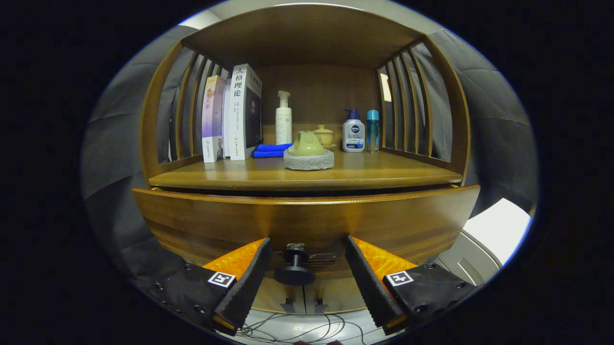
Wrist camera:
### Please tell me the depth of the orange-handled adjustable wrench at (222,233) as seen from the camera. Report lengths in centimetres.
Not in frame

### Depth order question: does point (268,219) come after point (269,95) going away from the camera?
No

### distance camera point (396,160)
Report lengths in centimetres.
29.8 centimetres

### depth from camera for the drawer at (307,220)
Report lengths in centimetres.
13.6 centimetres

